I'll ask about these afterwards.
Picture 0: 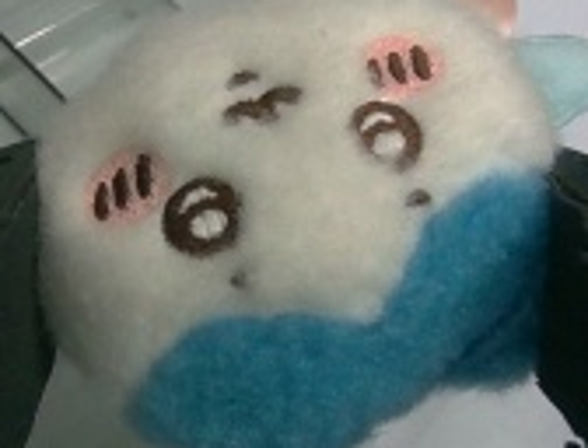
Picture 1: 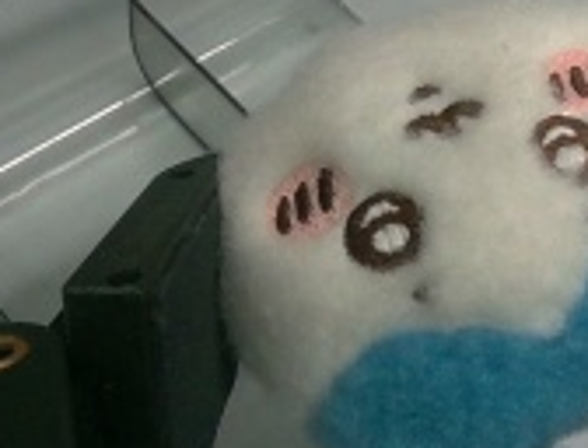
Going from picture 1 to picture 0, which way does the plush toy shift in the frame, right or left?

left

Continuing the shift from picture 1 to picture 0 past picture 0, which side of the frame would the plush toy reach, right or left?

left

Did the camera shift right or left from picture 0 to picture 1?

left

